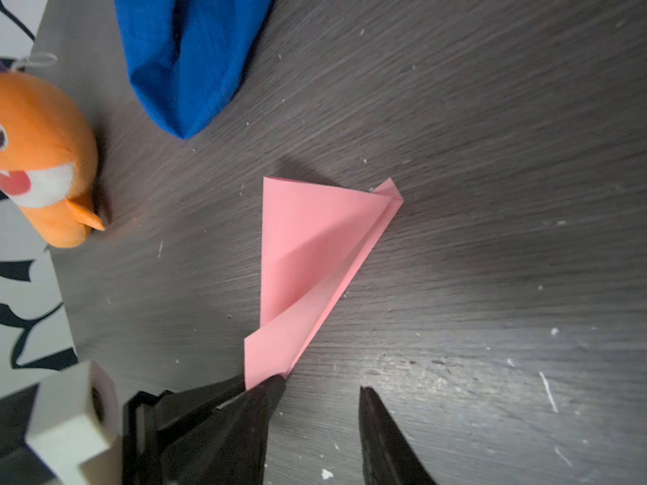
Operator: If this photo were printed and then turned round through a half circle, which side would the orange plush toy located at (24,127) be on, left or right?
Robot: Right
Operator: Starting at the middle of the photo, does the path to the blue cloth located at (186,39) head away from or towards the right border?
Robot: Away from
